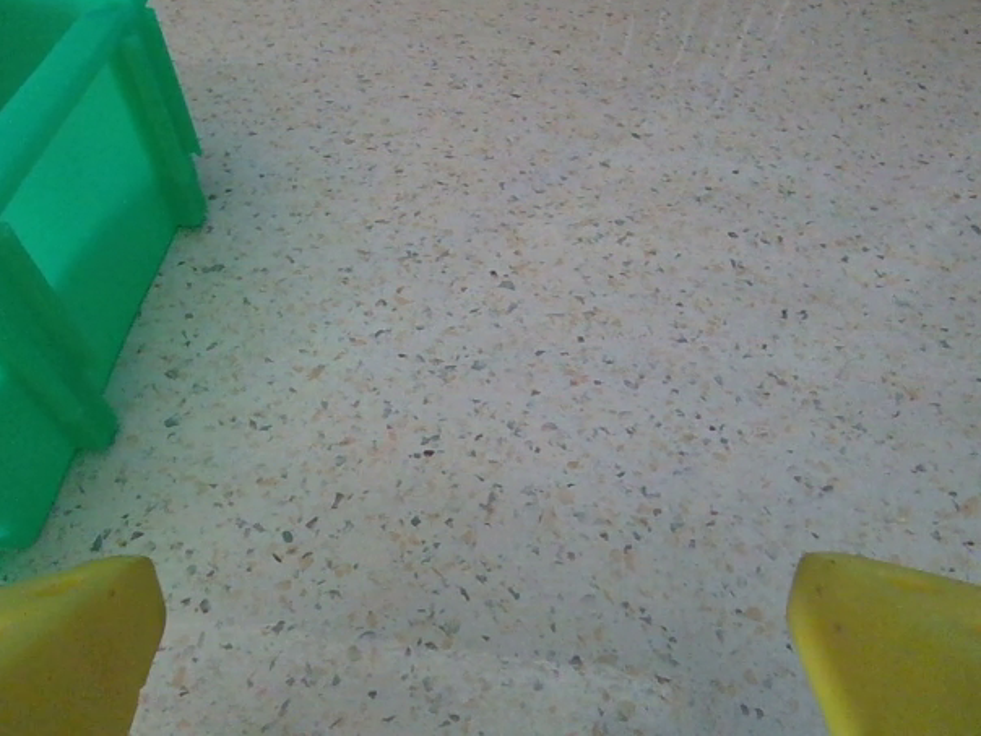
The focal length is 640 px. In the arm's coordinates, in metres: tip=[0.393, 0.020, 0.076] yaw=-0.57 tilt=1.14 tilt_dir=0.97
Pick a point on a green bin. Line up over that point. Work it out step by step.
Green bin: pixel (31, 267)
Going straight down, the gripper lands at: (457, 686)
Gap right in the image ≈ -0.095 m
Gap up in the image ≈ 0.070 m
Image right, in the arm's axes = (cos(yaw), sin(yaw)) = (cos(-0.57), sin(-0.57)) = (0.842, -0.540)
Image up, in the arm's axes = (-sin(yaw), cos(yaw)) = (0.540, 0.842)
Move = gap right * image right + gap up * image up = -0.095 * (0.842, -0.540) + 0.070 * (0.540, 0.842) = (-0.042, 0.110) m
Goal = tip + move = (0.393, 0.020) + (-0.042, 0.110) = (0.351, 0.130) m
Length of the move = sqrt((-0.042)^2 + 0.110^2) = 0.118 m
Already lined up (within 0.02 m)? 0.118 >= 0.02, so no
